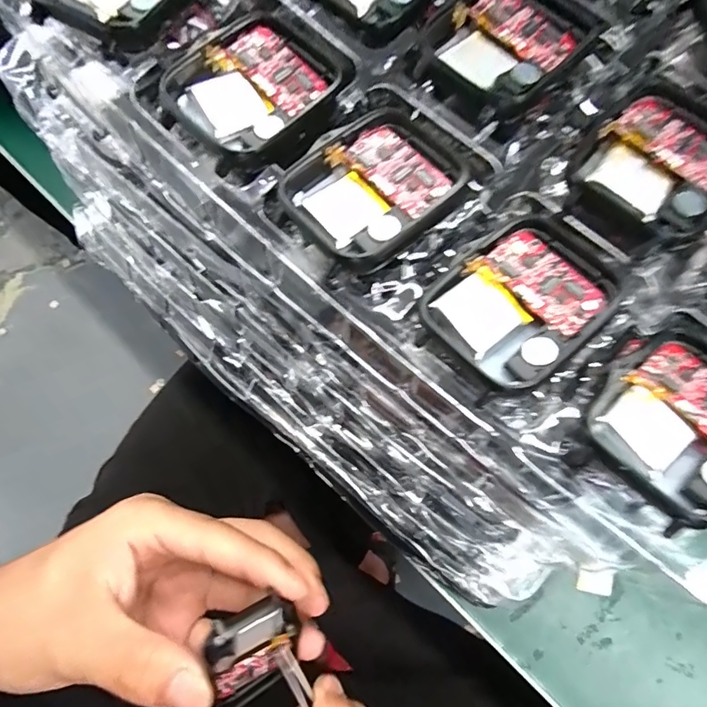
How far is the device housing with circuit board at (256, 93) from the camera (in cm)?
13.8
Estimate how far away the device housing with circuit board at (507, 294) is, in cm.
12.1
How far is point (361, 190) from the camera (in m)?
0.12
